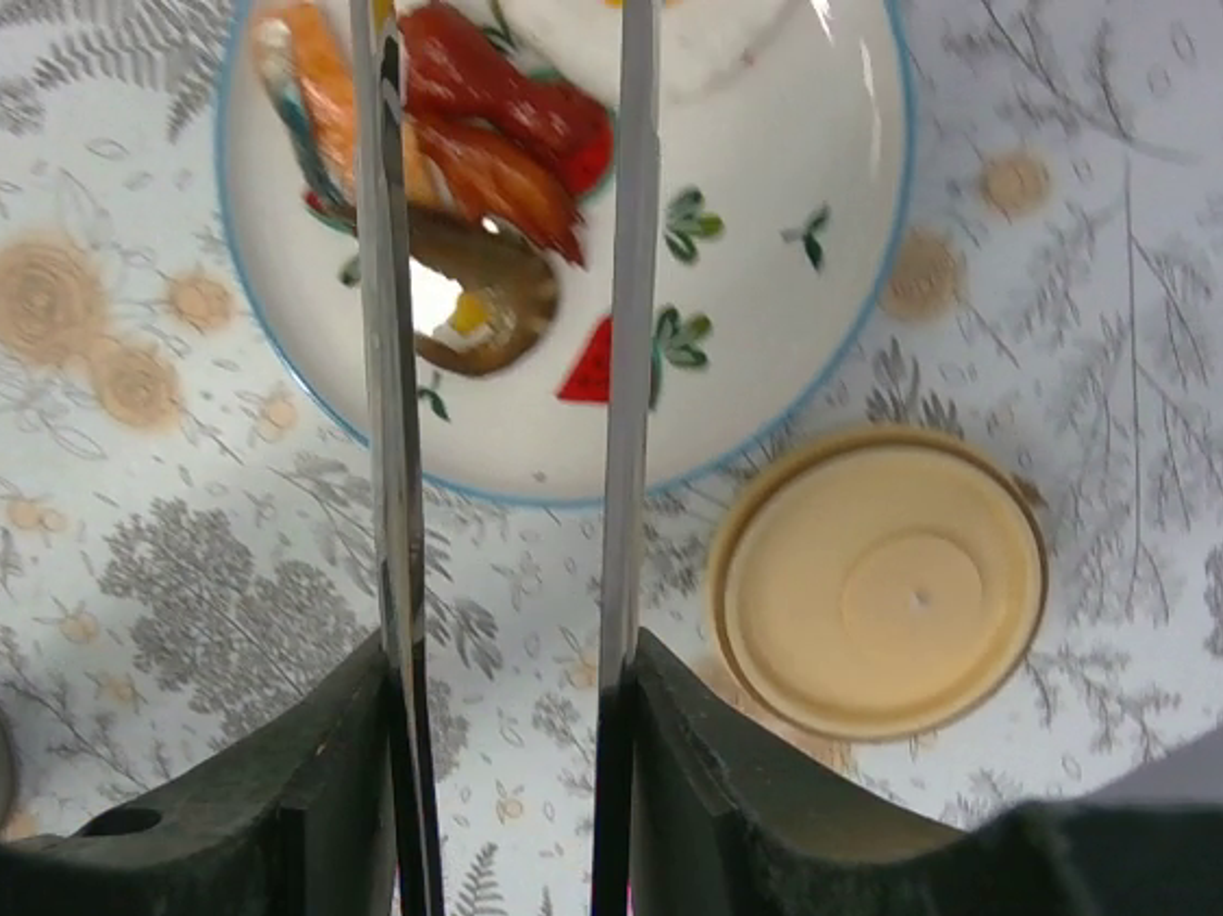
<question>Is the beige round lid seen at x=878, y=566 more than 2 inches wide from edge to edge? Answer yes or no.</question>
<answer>Yes.</answer>
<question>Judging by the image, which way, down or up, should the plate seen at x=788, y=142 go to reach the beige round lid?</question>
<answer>down</answer>
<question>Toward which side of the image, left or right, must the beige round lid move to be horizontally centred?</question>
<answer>left</answer>
